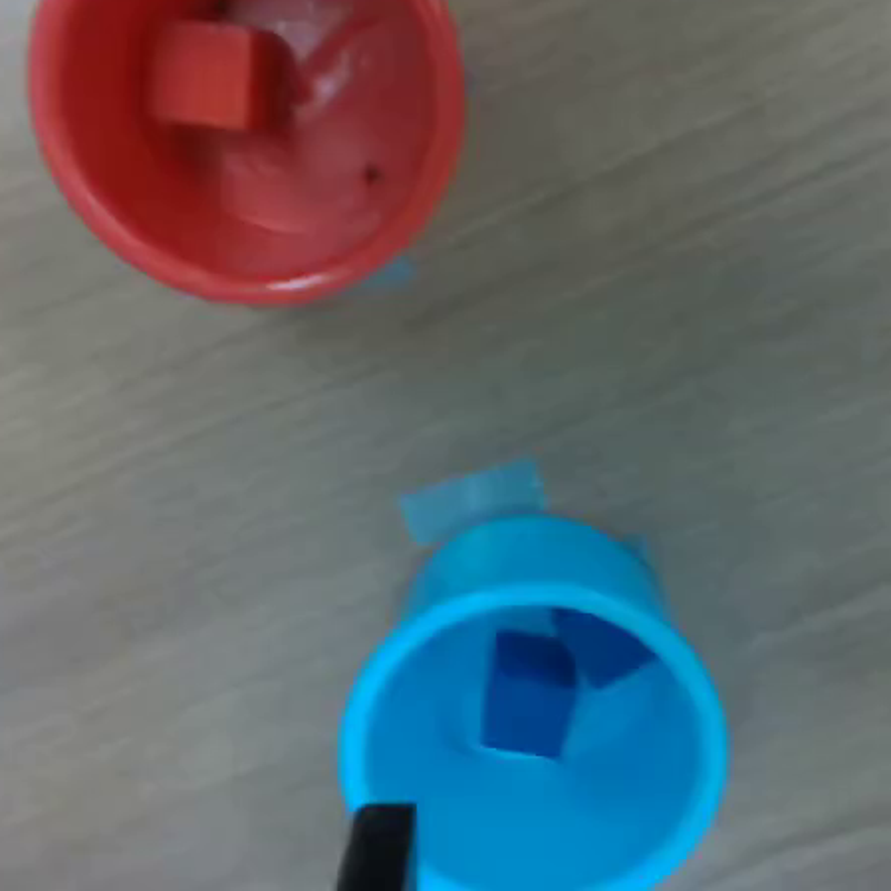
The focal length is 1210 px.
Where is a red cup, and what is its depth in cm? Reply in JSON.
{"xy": [280, 215], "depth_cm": 34.1}
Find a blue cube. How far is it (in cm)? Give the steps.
Position in the image: (532, 687)
Opposite edges: (521, 753), (541, 636)
Apparent span = √((541 - 521)² + (753 - 636)²) = 119 px
Real span ≈ 3.5 cm
Depth = focal length × real span / apparent span = 1210 × 3.5 / 119 = 35.6 cm
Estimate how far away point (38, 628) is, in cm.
38.5
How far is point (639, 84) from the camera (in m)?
0.339
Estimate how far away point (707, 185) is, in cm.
34.6
